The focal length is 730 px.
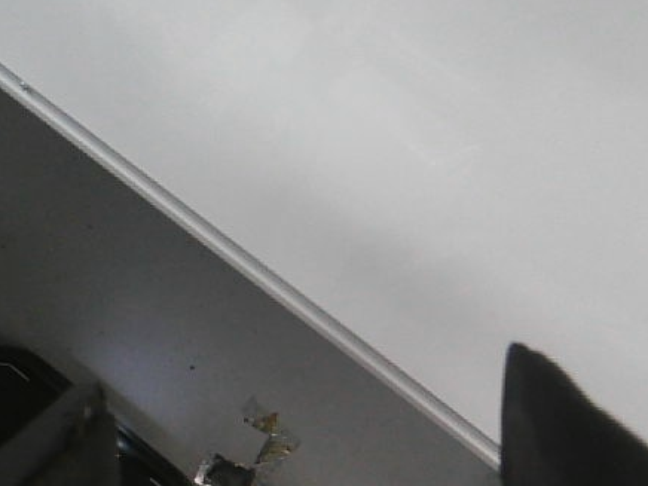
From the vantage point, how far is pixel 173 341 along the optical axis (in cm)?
108.4

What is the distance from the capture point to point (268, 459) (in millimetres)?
1056

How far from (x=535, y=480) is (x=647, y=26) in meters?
0.217

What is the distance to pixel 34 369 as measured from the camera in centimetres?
101.3

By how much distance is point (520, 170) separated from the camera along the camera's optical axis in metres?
0.324

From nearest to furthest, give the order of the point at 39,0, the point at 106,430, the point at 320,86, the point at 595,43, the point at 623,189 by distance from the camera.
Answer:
the point at 106,430
the point at 595,43
the point at 623,189
the point at 320,86
the point at 39,0

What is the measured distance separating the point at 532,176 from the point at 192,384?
835 millimetres

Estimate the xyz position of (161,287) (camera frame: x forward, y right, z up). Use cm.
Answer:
(110.0, -24.6, -6.7)

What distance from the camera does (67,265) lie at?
1.097 metres

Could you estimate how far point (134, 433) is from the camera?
1042 millimetres

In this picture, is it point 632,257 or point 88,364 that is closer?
point 632,257

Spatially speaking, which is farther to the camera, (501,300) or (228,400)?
(228,400)

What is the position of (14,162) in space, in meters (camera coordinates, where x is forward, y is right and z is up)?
(1.128, -0.483, 0.125)

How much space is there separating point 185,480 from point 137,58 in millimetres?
770

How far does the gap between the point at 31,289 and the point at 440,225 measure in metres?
0.879

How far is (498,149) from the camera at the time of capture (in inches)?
12.72

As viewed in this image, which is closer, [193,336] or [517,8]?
[517,8]

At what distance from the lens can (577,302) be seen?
34.7 cm

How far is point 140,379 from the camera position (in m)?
1.068

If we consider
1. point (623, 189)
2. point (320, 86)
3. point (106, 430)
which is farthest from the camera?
point (320, 86)

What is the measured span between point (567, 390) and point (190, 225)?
36.2cm

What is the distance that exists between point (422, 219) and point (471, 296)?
4.9cm

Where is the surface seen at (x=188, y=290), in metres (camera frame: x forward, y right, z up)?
(1.101, -0.206, -0.072)
